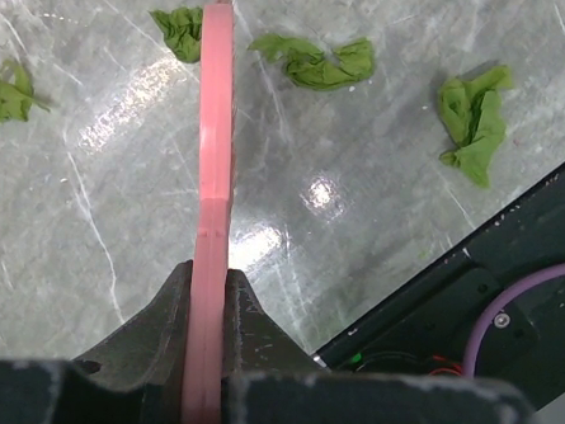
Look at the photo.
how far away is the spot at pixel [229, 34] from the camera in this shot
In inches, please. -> I'd estimate 5.9 inches.
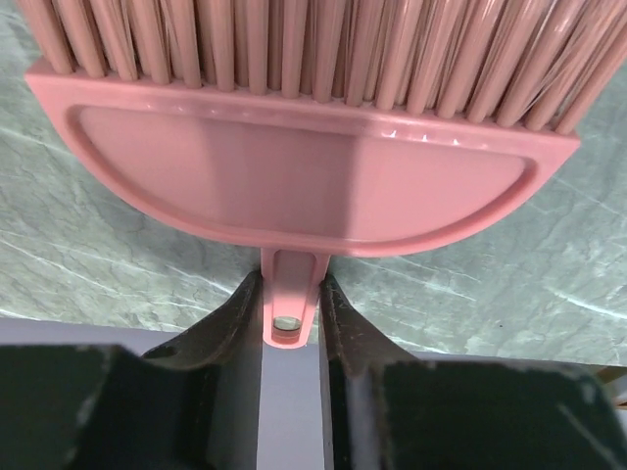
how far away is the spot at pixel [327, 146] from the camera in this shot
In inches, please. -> I'd estimate 3.4 inches.
